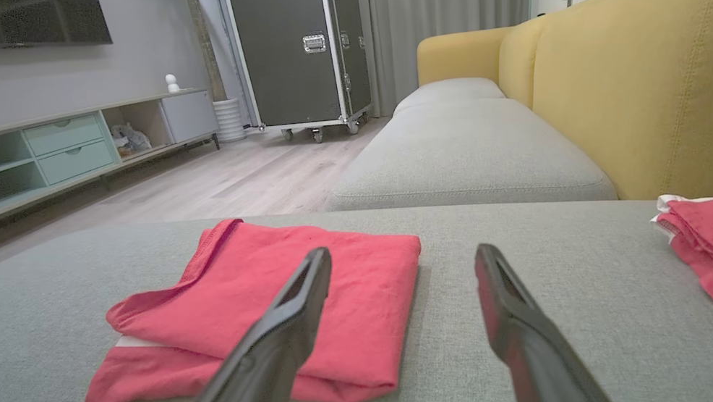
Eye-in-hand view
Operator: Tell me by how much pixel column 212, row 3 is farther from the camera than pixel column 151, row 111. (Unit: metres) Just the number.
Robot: 0.91
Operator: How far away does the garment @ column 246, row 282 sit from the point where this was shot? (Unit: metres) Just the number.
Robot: 0.28
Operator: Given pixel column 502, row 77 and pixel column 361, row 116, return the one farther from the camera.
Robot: pixel column 361, row 116
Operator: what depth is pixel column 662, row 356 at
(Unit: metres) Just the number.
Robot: 0.19
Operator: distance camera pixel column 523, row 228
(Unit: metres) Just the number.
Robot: 0.37
